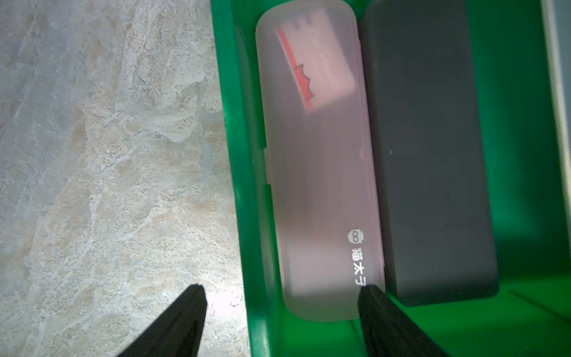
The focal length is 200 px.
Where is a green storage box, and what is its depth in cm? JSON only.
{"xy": [504, 42], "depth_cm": 15.4}
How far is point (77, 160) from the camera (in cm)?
17.1
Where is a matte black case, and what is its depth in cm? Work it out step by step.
Position in the image: (441, 263)
Edge pixels: (373, 155), (481, 144)
Apparent span = √((481 - 373)² + (155 - 144)²) = 109 px
Physical span ≈ 6.9 cm
Distance from the camera = focal length × physical span / apparent span = 200 × 6.9 / 109 = 12.7 cm
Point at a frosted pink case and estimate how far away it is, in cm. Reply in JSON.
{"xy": [320, 174], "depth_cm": 13.8}
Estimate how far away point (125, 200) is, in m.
0.169
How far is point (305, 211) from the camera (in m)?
0.139
